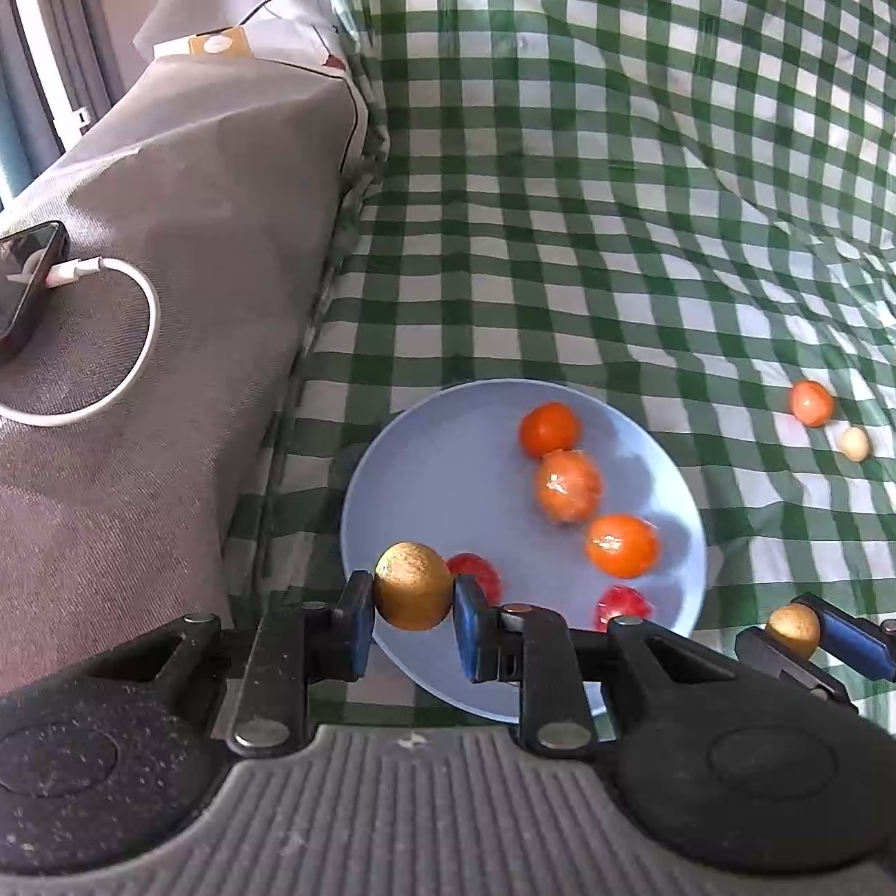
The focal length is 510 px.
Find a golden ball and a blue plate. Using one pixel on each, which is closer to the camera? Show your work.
Golden ball: at (414, 586), depth ≈ 13.6 cm
Blue plate: at (431, 483), depth ≈ 28.0 cm
Depths: 13.6 < 28.0
Closer: golden ball
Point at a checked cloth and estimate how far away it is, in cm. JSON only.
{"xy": [638, 242], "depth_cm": 41.9}
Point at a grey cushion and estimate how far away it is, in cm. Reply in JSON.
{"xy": [190, 242], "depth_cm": 21.1}
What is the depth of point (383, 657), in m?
0.236
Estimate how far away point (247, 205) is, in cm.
24.7
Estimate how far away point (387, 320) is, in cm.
36.3
